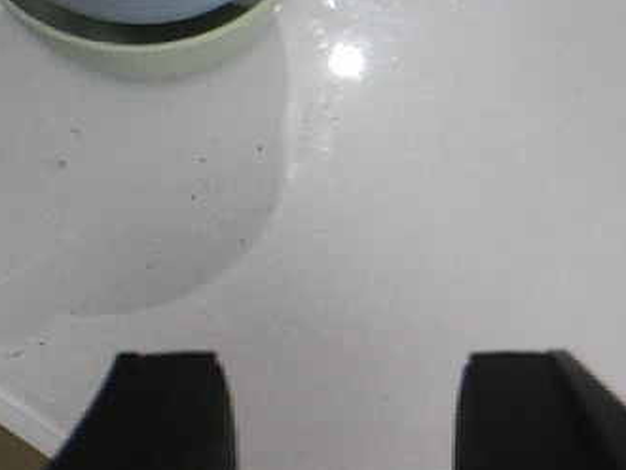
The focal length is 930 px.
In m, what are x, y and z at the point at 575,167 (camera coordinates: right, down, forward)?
(0.113, -0.029, 0.400)

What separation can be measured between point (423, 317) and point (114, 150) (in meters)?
0.145

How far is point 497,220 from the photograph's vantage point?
0.389 m

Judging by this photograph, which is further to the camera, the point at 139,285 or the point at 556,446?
the point at 139,285

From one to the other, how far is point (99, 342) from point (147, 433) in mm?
275

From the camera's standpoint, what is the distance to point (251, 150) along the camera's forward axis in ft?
1.292

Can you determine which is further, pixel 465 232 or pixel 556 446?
pixel 465 232

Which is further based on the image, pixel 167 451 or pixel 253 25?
pixel 253 25

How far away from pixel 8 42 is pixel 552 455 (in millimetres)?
366

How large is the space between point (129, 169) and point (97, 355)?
0.256 feet

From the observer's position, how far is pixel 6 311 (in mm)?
363

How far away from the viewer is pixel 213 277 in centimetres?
37.2

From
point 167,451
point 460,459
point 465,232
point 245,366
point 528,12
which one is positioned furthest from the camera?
point 528,12

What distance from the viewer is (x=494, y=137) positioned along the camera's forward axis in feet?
1.322

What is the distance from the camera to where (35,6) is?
36.1cm

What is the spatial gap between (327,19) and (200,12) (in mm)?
86

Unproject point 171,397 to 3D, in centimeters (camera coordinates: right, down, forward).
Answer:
(-1.5, 1.7, 10.0)

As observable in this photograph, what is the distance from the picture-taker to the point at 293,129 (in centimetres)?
39.9

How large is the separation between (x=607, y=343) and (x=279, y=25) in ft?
0.642

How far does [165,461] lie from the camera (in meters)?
0.090

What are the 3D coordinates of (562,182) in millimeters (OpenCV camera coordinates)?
(106, -22, 397)

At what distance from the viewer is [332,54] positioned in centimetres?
41.4

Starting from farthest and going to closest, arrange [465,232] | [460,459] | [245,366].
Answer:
1. [465,232]
2. [245,366]
3. [460,459]
